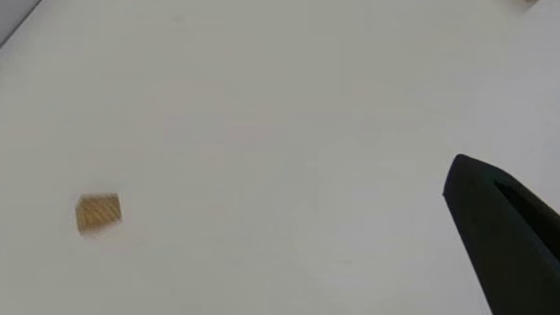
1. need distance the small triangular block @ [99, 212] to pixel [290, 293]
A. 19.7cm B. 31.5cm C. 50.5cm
A
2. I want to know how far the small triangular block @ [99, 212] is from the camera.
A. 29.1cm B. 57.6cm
B
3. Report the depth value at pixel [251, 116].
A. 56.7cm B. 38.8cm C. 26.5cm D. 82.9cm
A
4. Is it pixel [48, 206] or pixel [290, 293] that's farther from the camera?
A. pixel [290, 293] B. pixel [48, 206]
B
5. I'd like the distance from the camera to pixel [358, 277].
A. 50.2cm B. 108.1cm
A
